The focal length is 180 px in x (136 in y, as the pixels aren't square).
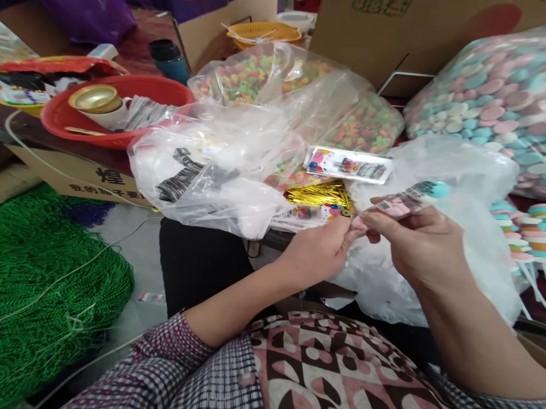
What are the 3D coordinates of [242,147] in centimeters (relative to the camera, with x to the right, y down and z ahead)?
(-5.5, -13.6, 31.7)

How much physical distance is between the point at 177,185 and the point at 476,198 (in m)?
0.431

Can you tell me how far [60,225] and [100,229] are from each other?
171mm

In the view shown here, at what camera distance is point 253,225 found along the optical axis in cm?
28.6

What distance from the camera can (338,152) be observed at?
32.9 centimetres

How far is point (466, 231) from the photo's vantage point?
25.2 centimetres

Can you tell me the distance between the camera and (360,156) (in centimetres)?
33.2

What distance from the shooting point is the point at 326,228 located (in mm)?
210

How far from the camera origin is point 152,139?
0.249 meters

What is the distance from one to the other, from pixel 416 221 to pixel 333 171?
0.614ft

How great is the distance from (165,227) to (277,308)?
1.081 ft

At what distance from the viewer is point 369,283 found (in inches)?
11.50

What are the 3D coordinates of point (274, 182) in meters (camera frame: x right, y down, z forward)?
(0.001, -0.056, 0.343)

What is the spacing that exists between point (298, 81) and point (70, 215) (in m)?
1.313

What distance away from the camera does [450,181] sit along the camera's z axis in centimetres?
25.5

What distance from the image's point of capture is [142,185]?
0.285m

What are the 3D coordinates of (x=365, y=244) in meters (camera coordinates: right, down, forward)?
(0.140, 0.081, 0.278)
